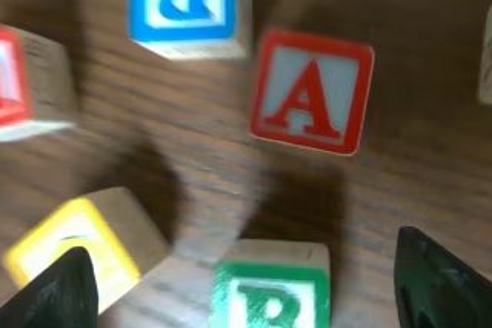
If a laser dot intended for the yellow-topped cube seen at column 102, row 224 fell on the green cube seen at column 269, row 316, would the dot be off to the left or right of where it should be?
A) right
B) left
A) right

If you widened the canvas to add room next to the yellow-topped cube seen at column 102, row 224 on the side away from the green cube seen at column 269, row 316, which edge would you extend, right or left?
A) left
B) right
A) left

